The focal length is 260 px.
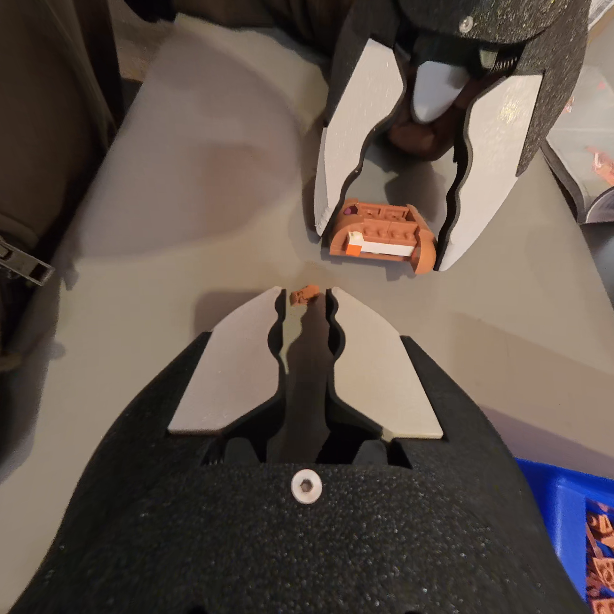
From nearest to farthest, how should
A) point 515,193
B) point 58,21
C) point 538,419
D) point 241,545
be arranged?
point 241,545
point 58,21
point 538,419
point 515,193

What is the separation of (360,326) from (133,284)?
13.5 centimetres

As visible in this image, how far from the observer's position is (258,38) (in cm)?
22.5

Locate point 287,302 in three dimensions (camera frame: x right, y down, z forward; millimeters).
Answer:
(-12, -3, 164)

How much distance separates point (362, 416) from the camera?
0.219 ft

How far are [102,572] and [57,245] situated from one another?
0.180 meters

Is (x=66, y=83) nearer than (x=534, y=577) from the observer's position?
No

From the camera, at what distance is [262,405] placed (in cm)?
6.9

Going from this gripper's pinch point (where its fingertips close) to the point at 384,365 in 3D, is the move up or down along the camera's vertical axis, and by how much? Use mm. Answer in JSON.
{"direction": "down", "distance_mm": 27}

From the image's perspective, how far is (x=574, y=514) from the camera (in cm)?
10.4

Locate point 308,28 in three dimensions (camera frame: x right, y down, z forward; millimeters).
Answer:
(1, -231, 213)

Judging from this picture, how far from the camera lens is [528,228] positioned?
0.213 metres

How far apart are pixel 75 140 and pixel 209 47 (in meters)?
0.146

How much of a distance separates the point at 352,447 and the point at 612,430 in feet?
0.599

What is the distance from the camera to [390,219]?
162 millimetres

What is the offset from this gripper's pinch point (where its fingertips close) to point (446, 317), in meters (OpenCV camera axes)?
(0.097, 0.016, 0.034)

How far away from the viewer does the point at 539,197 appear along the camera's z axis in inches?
8.85

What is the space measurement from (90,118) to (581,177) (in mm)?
378

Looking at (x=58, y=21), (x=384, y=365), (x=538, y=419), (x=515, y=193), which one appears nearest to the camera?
(x=384, y=365)

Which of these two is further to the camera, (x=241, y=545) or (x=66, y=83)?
(x=66, y=83)

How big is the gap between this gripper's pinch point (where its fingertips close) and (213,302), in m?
0.058

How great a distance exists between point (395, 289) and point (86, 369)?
0.188 metres

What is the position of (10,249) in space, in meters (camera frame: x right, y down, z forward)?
(-0.130, -0.025, 0.113)

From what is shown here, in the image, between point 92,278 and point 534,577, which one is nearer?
point 534,577

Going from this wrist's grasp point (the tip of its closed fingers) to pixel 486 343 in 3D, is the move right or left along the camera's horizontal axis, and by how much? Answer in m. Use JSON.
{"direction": "right", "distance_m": 0.124}

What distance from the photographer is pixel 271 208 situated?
0.181 m

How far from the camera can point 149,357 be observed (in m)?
0.142
